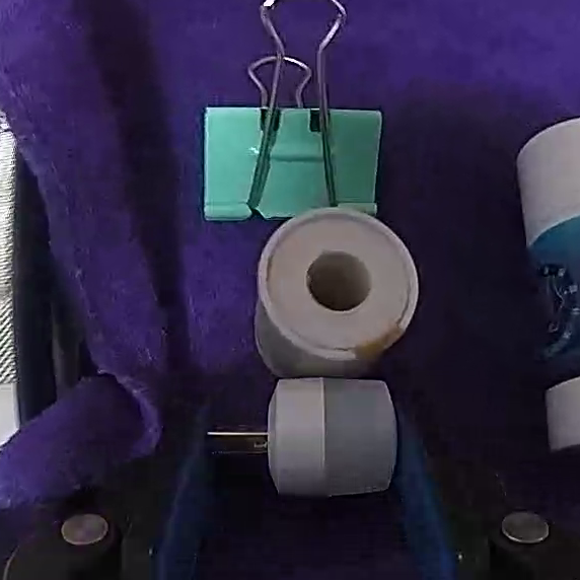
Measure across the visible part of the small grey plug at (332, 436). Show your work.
Physical size: about 2.2 cm
Opposite edges: (332, 377), (332, 496)
Size in the image = 496 - 377 = 119 px
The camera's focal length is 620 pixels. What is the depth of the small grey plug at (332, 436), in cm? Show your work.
Depth = focal length * physical size / size in the image = 620 * 2.2 / 119 = 11.5 cm
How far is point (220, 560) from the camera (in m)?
0.118
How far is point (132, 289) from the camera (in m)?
0.125
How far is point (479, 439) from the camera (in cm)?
13.4
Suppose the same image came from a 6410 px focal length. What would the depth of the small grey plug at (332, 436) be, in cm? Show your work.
Depth = focal length * physical size / size in the image = 6410 * 2.2 / 119 = 118.5 cm
